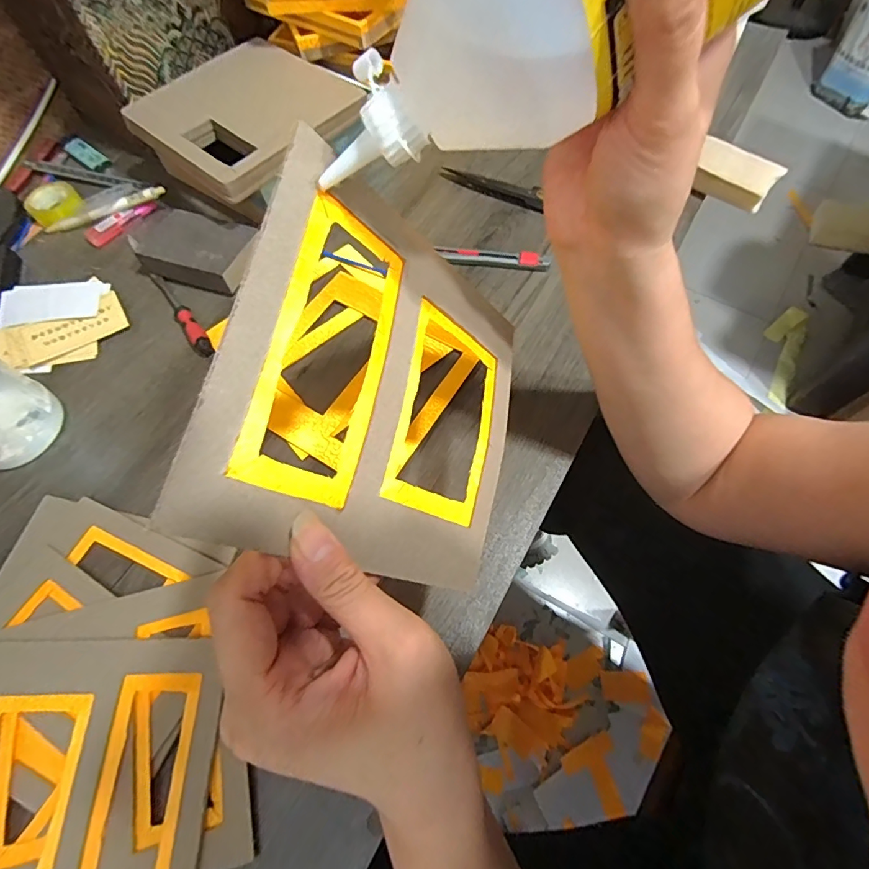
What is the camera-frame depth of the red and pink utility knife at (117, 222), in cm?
49.7
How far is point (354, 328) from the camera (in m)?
0.217
